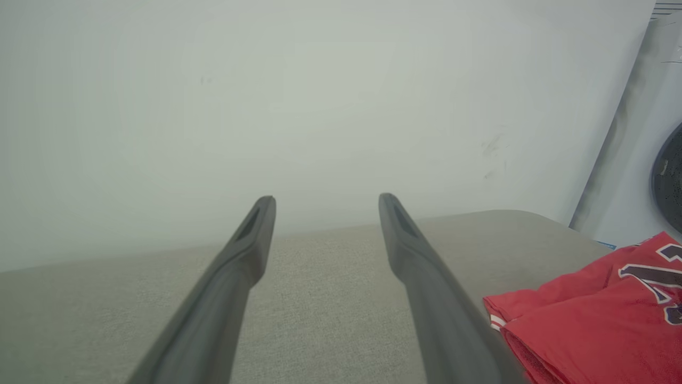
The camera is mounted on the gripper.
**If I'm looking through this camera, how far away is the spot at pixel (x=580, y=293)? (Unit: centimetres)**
28.4 centimetres

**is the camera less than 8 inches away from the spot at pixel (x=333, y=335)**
no

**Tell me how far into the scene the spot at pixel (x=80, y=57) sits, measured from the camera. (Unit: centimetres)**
41.5 centimetres

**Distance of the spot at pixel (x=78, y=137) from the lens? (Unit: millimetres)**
453 millimetres

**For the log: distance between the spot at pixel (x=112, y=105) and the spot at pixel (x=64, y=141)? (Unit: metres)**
0.109 metres

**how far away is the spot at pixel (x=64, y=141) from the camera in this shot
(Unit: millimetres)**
448 millimetres

